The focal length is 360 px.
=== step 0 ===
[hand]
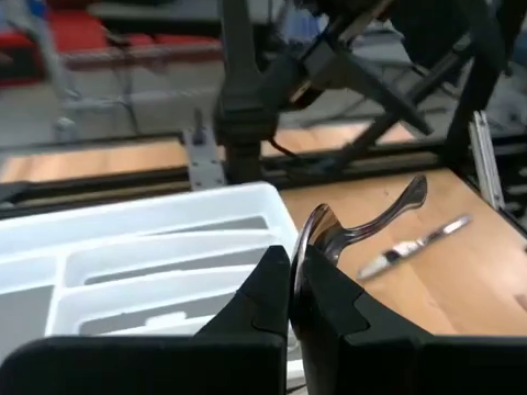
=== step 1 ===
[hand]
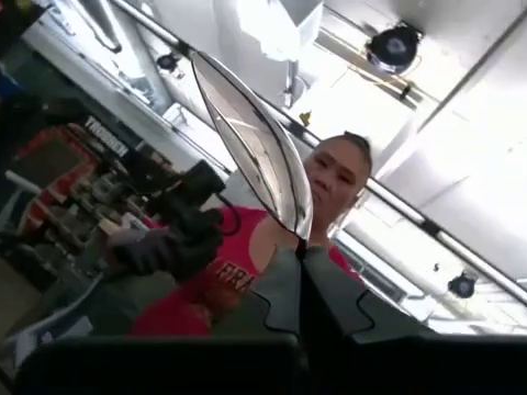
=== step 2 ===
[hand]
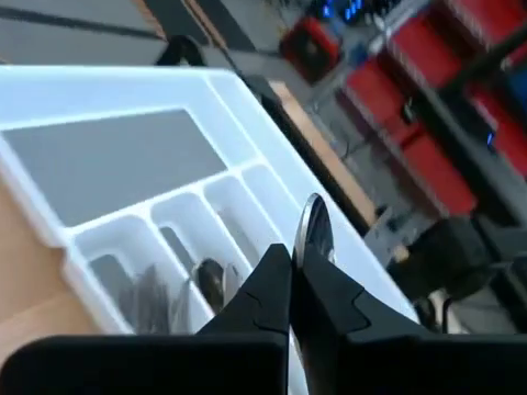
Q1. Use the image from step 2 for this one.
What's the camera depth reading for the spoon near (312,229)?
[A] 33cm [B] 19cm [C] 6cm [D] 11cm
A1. [D] 11cm

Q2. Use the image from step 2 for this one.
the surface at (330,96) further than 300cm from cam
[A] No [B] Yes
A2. [A] No

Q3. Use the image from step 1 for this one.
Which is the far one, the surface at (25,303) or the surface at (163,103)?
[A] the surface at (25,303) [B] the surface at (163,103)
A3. [B] the surface at (163,103)

